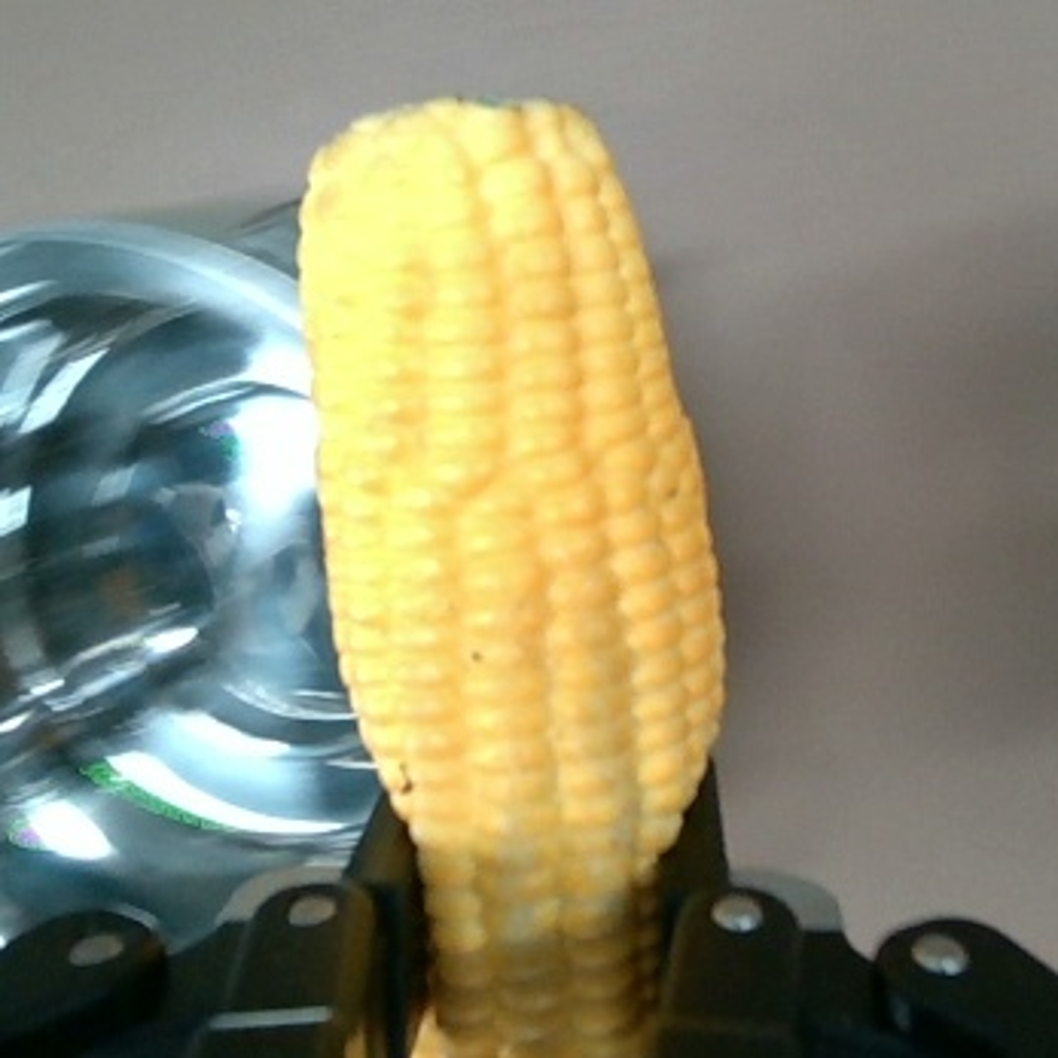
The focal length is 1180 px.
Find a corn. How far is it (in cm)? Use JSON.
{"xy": [513, 495], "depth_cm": 12.6}
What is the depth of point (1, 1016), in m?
0.101
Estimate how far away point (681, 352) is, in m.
0.408
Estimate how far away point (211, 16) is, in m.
0.419
